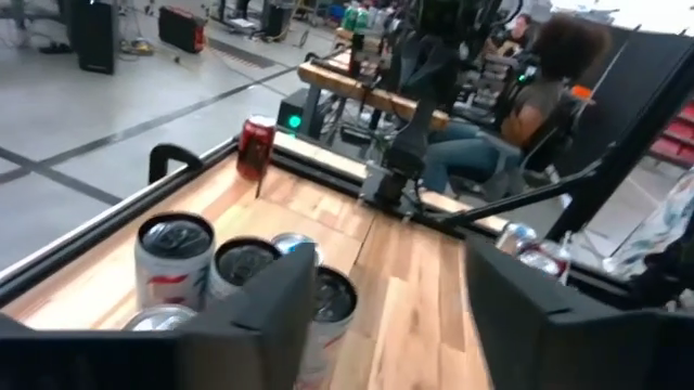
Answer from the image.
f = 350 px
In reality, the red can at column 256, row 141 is 6.5 centimeters wide.
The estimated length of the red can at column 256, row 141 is 13.3 centimeters.
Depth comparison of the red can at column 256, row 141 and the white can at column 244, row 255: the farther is the red can.
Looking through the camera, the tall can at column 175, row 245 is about 25.7 centimeters away.
